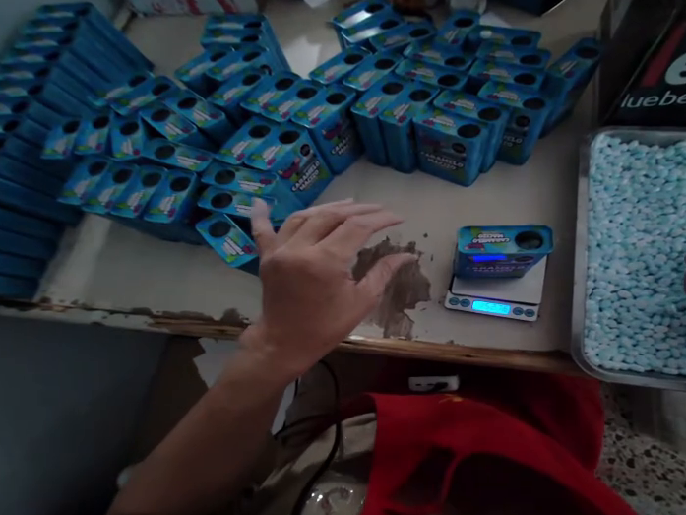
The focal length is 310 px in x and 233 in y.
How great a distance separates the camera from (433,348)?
0.318m

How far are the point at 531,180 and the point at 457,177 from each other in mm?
101

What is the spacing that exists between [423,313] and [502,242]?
145 mm

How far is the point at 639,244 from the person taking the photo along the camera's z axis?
30.0cm

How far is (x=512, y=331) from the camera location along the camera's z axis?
30.7 centimetres

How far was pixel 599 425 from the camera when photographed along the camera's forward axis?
29.8 cm

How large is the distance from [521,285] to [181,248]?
43.6 centimetres

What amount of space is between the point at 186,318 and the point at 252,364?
0.808 feet

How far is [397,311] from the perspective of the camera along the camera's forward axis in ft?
1.163

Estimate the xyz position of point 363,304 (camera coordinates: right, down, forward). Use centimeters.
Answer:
(1.4, 4.1, 21.0)

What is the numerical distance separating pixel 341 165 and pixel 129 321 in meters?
0.371

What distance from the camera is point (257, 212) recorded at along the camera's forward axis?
0.263m

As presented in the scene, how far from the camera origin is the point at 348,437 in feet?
0.936

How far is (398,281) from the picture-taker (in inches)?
14.63

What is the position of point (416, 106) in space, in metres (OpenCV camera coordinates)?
(0.083, -0.212, 0.362)

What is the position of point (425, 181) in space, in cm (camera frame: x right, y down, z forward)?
(11.0, -13.0, 42.2)

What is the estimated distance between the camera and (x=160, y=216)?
15.19 inches

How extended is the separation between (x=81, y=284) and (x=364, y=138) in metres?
0.453
